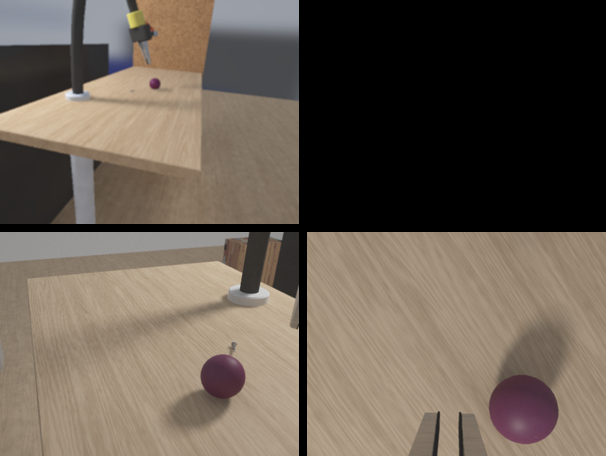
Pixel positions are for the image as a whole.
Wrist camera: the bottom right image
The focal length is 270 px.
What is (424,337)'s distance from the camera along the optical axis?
0.24 metres

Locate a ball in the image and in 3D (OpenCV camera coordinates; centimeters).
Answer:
[523, 409], at (5.0, 4.9, 19.8)

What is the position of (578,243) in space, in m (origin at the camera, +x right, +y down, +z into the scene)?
(0.122, -0.101, 0.267)

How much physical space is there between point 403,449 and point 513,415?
0.11 meters

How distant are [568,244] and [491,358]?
0.14 metres

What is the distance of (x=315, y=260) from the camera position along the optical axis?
227 mm

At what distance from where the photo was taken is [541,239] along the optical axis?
10.26 inches

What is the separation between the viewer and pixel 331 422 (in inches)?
8.96

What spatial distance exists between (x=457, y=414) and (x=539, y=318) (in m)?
0.12

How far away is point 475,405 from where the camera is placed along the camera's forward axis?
9.76 inches

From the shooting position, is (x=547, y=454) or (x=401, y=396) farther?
(x=547, y=454)

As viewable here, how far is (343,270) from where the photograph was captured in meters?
0.23

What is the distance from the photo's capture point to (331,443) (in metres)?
0.23

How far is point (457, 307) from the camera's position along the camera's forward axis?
247 mm

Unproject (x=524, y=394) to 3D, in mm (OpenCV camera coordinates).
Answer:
(52, 39, 202)

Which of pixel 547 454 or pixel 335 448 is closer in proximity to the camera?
pixel 335 448

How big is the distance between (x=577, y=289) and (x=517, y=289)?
62mm
